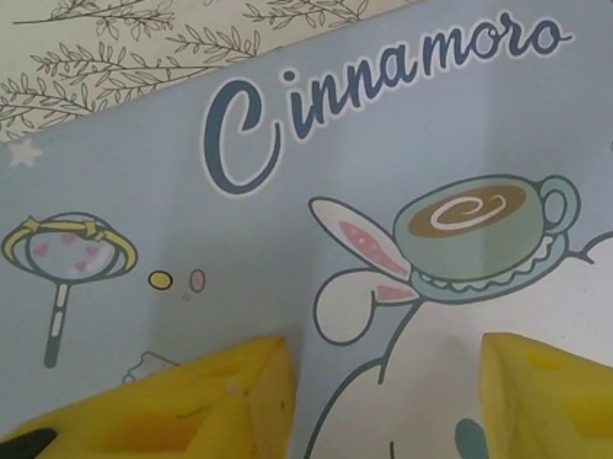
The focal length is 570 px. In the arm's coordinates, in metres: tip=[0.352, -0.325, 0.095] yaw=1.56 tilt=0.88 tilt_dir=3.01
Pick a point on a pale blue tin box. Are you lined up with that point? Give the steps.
Pale blue tin box: at (121, 185)
Going straight down, the gripper lands at: (350, 380)
Gap right in the picture ≈ -0.069 m
Gap up in the picture ≈ 0.055 m
Picture right, in the arm's axes = (cos(yaw), sin(yaw)) = (cos(1.56), sin(1.56)) = (0.011, 1.000)
Picture up, in the arm's axes = (-sin(yaw), cos(yaw)) = (-1.000, 0.011)
Move = gap right × picture right + gap up × picture up = -0.069 × (0.011, 1.000) + 0.055 × (-1.000, 0.011) = (-0.056, -0.068) m
Target = tip + move = (0.352, -0.325) + (-0.056, -0.068) = (0.296, -0.393) m
Length of the move = √((-0.056)² + (-0.068)²) = 0.088 m
Lined up (within 0.02 m)? 0.088 ≥ 0.02, so no
